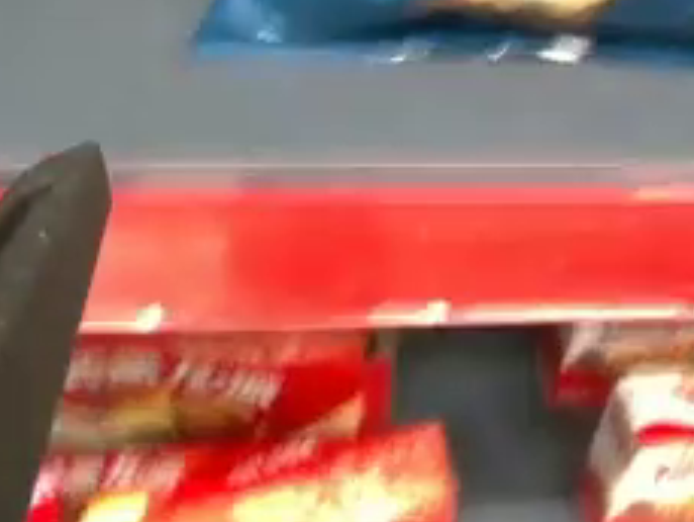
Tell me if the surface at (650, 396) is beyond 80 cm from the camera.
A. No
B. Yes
A
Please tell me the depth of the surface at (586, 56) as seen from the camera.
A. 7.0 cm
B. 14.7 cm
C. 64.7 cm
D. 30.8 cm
D
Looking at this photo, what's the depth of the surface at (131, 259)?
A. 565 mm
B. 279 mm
B
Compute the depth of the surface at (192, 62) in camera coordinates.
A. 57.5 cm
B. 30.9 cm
B
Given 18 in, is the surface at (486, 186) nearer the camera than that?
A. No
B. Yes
B
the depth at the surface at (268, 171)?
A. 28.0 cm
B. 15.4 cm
A
